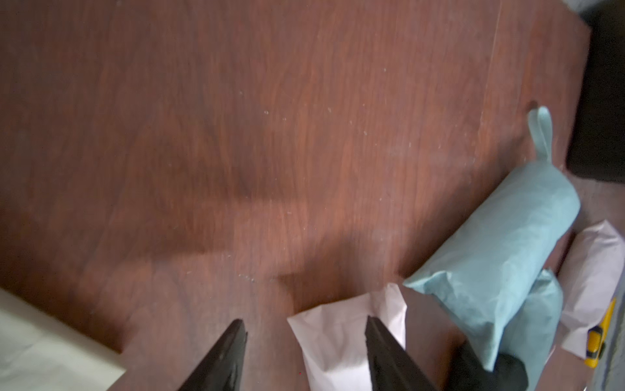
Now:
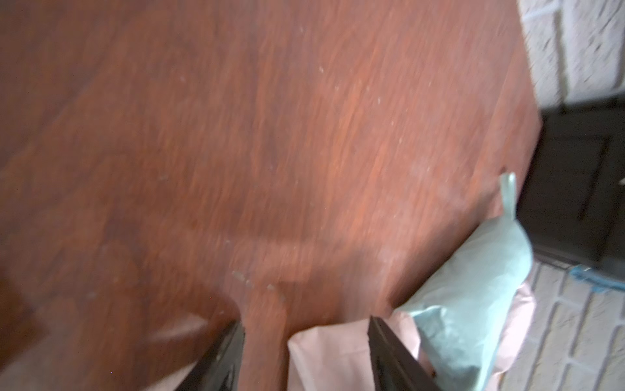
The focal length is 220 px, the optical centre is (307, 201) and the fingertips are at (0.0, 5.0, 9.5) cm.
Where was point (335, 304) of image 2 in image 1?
[336, 284]
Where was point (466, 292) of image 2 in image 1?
[476, 252]
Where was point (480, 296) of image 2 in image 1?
[492, 254]
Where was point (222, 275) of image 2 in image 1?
[232, 278]
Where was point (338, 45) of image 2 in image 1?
[275, 87]
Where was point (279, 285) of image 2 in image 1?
[279, 278]
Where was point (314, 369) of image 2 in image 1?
[313, 336]
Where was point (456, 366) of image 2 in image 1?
[473, 324]
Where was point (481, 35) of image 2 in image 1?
out of view
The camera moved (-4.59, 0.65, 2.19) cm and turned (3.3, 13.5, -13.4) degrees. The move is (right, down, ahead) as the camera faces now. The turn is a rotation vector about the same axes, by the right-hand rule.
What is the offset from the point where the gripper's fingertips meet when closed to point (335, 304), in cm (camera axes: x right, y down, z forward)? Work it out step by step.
Match in image 1: (336, 284)
Lens distortion: small
Without the rotation = (336, 284) rotated by (-3.3, -13.5, 13.4) degrees = (262, 298)
Shift in x = 262 − 335 = -73 px
Pixels from centre = 262 − 307 = -45 px
Depth = (focal length × move right − pixels from centre × move ahead) ÷ shift = (220 × (-4.59) − (-45) × 2.19) ÷ (-73) = (-1009.8 − (-98.55)) ÷ (-73) = -911.25 ÷ (-73) = 12.5 cm
Right of the camera ≈ 1.6 cm
Down from the camera ≈ 5.5 cm
Offset = (right, down, depth) − fingertips = (1.6, 5.5, 12.5) − (0.0, 5.0, 9.5) = (1.6, 0.5, 3.0) cm
Is that point where the fingertips would close? no
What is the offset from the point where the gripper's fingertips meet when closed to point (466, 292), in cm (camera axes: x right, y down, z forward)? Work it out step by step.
Match in image 1: (476, 252)
Lens distortion: small
Without the rotation = (476, 252) rotated by (-3.3, -13.5, 13.4) degrees = (392, 286)
Shift in x = 392 − 466 = -74 px
Pixels from centre = 392 − 307 = 85 px
Depth = (focal length × move right − pixels from centre × move ahead) ÷ shift = (220 × (-4.59) − 85 × 2.19) ÷ (-74) = (-1009.8 − 186.15) ÷ (-74) = -1195.95 ÷ (-74) = 16.2 cm
Right of the camera ≈ 11.8 cm
Down from the camera ≈ 6.3 cm
Offset = (right, down, depth) − fingertips = (11.8, 6.3, 16.2) − (0.0, 5.0, 9.5) = (11.8, 1.3, 6.7) cm
Is that point where the fingertips would close? no
